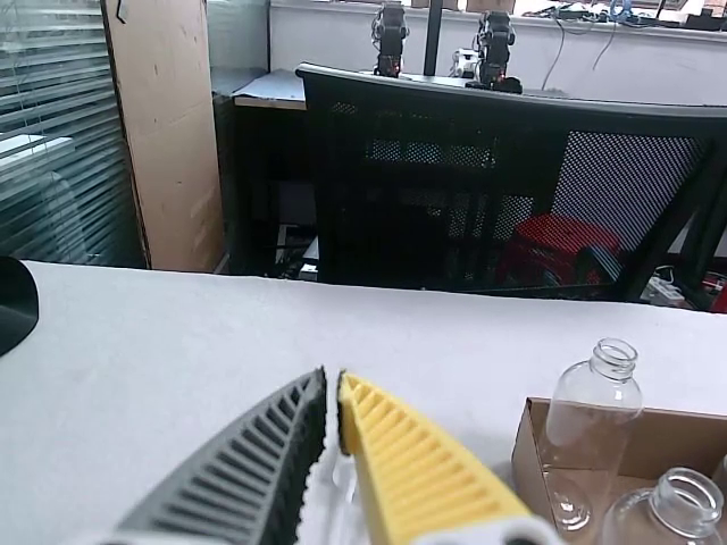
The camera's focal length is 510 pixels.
Estimate the distance between the camera and the box @ (534,453). (Unit: inches)
about 11.9 inches
Do you think the spot at pixel (583,518) or the spot at pixel (468,404) is closer to the camera?
the spot at pixel (583,518)
I need to know: is the spot at pixel (657,387) nearer the camera than the spot at pixel (686,333) is? Return a boolean.
true
